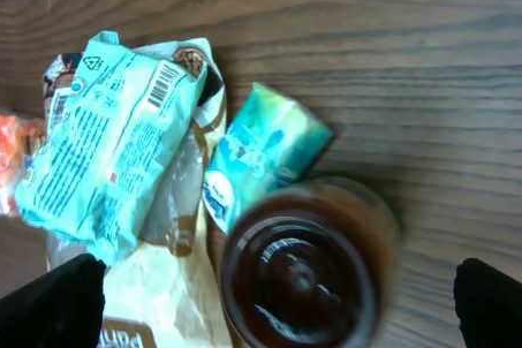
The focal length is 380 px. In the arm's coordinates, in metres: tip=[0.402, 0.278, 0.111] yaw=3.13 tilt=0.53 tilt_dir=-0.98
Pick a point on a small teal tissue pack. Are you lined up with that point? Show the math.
Small teal tissue pack: at (263, 152)
Spot straight below the gripper: (319, 242)
Gap right in the picture ≈ -0.040 m
Gap up in the picture ≈ 0.029 m
Picture right, in the arm's axes = (cos(yaw), sin(yaw)) = (cos(3.13), sin(3.13)) = (-1.000, 0.012)
Picture up, in the arm's axes = (-sin(yaw), cos(yaw)) = (-0.012, -1.000)
Move = gap right * picture right + gap up * picture up = -0.040 * (-1.000, 0.012) + 0.029 * (-0.012, -1.000) = (0.040, -0.029) m
Target = tip + move = (0.402, 0.278) + (0.040, -0.029) = (0.442, 0.249) m
Distance to move = sqrt(0.040^2 + (-0.029)^2) = 0.049 m
Lined up (within 0.02 m)? 0.049 >= 0.02, so no
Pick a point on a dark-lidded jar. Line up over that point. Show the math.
Dark-lidded jar: at (297, 267)
Spot straight below the gripper: (319, 242)
Gap right in the picture ≈ -0.008 m
Gap up in the picture ≈ -0.009 m
Picture right, in the arm's axes = (cos(yaw), sin(yaw)) = (cos(3.13), sin(3.13)) = (-1.000, 0.012)
Picture up, in the arm's axes = (-sin(yaw), cos(yaw)) = (-0.012, -1.000)
Move = gap right * picture right + gap up * picture up = -0.008 * (-1.000, 0.012) + (-0.009) * (-0.012, -1.000) = (0.008, 0.009) m
Target = tip + move = (0.402, 0.278) + (0.008, 0.009) = (0.410, 0.287) m
Distance to move = sqrt(0.008^2 + 0.009^2) = 0.012 m
Lined up before the move (within 0.02 m)? 0.012 < 0.02, so yes
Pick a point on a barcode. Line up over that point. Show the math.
Barcode: at (164, 85)
Spot straight below the gripper: (319, 242)
Gap right in the picture ≈ -0.100 m
Gap up in the picture ≈ 0.064 m
Picture right, in the arm's axes = (cos(yaw), sin(yaw)) = (cos(3.13), sin(3.13)) = (-1.000, 0.012)
Picture up, in the arm's axes = (-sin(yaw), cos(yaw)) = (-0.012, -1.000)
Move = gap right * picture right + gap up * picture up = -0.100 * (-1.000, 0.012) + 0.064 * (-0.012, -1.000) = (0.099, -0.065) m
Target = tip + move = (0.402, 0.278) + (0.099, -0.065) = (0.501, 0.213) m
Distance to move = sqrt(0.099^2 + (-0.065)^2) = 0.118 m
Lined up before the move (within 0.02 m)? 0.118 >= 0.02, so no
